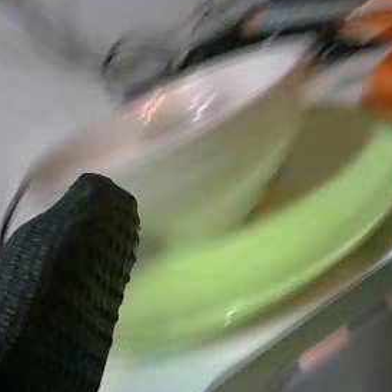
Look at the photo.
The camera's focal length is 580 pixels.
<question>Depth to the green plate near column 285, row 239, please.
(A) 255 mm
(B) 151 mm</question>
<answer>(A)</answer>
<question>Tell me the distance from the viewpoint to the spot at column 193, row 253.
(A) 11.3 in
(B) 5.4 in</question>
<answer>(A)</answer>
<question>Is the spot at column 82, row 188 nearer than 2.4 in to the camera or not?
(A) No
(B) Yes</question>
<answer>(A)</answer>
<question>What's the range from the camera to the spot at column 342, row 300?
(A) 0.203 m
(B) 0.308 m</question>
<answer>(A)</answer>
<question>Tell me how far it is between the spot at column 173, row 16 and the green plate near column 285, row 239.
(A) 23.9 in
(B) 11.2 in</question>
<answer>(A)</answer>
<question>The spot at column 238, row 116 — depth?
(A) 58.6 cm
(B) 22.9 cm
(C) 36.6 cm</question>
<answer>(B)</answer>
